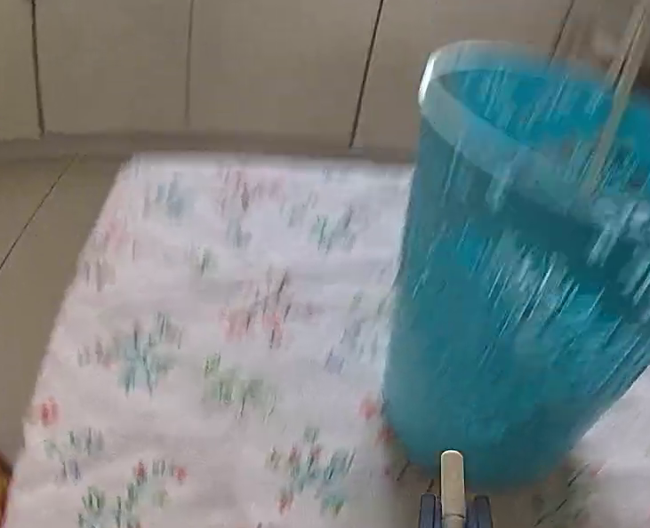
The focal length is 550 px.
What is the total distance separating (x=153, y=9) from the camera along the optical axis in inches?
39.40

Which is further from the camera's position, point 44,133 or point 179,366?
point 44,133

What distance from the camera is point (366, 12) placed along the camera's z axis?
100.6 cm

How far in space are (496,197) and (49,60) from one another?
4.001 feet

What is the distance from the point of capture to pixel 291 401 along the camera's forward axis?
252 mm

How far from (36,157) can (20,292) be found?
1.511 ft

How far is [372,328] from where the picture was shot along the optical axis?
29.4cm

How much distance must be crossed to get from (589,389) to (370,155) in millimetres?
1089

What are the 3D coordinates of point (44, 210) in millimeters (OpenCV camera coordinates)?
(-620, -143, 1089)

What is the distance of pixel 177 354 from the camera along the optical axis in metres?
0.266

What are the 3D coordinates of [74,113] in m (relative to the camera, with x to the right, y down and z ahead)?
(-0.587, -0.366, 1.143)

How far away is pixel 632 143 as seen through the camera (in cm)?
21.0

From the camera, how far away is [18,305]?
0.884 meters

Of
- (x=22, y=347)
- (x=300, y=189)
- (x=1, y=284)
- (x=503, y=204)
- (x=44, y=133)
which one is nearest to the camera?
(x=503, y=204)

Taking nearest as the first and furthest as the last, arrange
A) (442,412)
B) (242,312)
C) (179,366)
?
(442,412)
(179,366)
(242,312)

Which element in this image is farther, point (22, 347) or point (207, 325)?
point (22, 347)

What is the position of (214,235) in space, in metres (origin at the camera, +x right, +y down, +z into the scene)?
(-0.069, -0.020, 0.339)

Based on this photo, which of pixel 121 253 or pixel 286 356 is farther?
pixel 121 253

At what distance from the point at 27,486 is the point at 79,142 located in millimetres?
1160

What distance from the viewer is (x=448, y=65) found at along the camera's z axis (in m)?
0.182

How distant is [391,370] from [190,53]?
1016mm

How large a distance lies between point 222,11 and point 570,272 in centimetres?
105.2

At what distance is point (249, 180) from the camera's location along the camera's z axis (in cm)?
39.0
